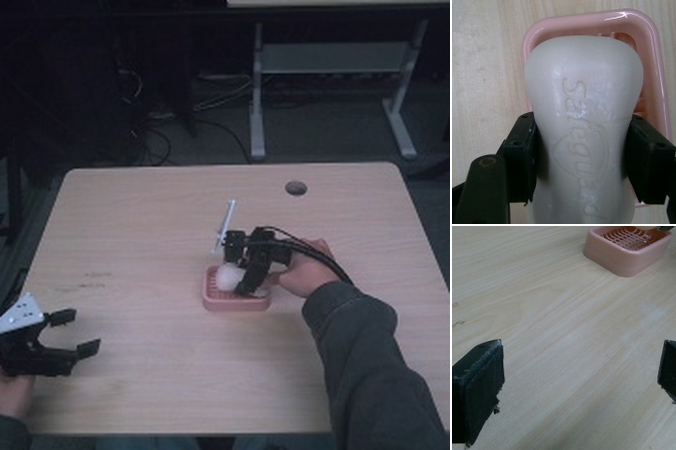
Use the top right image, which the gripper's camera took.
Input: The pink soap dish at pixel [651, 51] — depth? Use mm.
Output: approx. 125 mm
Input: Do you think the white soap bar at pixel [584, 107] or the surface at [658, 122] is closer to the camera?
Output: the white soap bar at pixel [584, 107]
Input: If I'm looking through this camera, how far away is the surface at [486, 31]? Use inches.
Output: approx. 6 in
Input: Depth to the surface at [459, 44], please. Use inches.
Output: approx. 6 in
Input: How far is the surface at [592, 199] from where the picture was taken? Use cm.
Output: approx. 7 cm
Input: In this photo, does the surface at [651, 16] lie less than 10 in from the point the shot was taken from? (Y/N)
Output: Y
